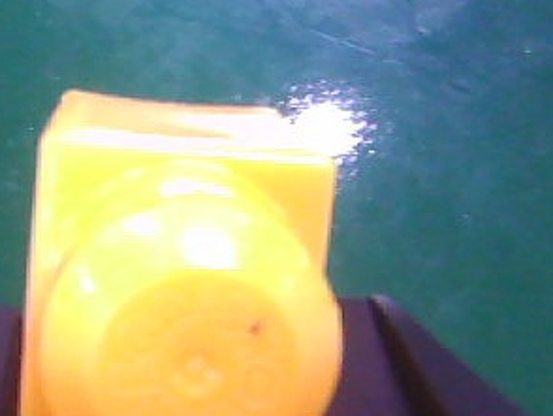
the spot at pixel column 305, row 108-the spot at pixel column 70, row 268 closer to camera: the spot at pixel column 70, row 268
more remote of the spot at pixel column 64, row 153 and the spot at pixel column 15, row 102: the spot at pixel column 15, row 102
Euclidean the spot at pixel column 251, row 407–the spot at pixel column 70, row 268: 0.8 inches
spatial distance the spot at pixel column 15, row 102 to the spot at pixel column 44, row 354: 9.2 inches
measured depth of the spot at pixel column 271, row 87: 12.8 inches
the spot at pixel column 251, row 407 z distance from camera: 3.4 inches
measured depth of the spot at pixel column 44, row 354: 3.4 inches
